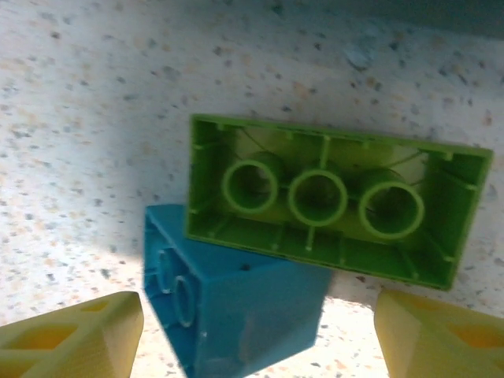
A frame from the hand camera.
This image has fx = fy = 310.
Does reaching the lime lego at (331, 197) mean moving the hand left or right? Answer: right
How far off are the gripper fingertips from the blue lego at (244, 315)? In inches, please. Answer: about 0.8 in
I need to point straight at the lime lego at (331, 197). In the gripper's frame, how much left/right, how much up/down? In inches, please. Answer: right: 0.8 in, up: 1.3 in
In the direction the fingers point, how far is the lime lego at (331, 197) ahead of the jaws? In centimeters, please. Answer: about 0.7 cm
